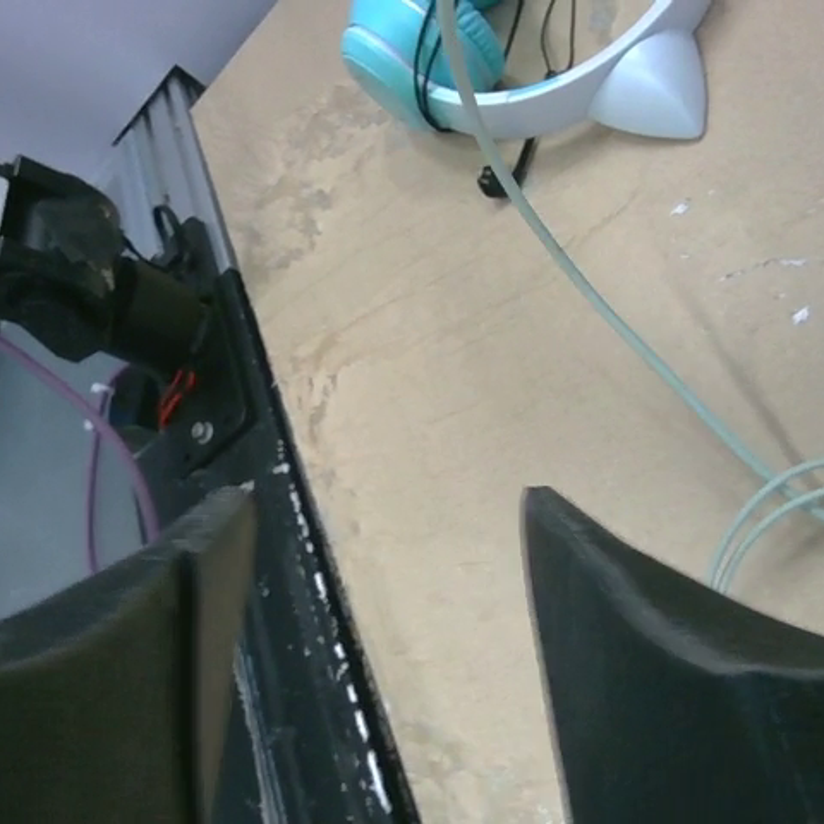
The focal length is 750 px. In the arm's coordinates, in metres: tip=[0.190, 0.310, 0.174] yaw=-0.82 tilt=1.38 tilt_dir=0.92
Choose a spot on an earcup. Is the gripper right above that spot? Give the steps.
Earcup: at (378, 42)
Going straight down, the gripper lands at: (686, 609)
Error right in the picture ≈ -0.074 m
Error up in the picture ≈ 0.265 m
Picture right, in the arm's axes = (cos(yaw), sin(yaw)) = (cos(-0.82), sin(-0.82)) = (0.682, -0.731)
Picture up, in the arm's axes = (-sin(yaw), cos(yaw)) = (0.731, 0.682)
Move = error right × picture right + error up × picture up = -0.074 × (0.682, -0.731) + 0.265 × (0.731, 0.682) = (0.143, 0.235) m
New position = tip + move = (0.190, 0.310) + (0.143, 0.235) = (0.333, 0.545) m
Distance to move = √(0.143² + 0.235²) = 0.275 m
Lined up (within 0.02 m)? 0.275 ≥ 0.02, so no
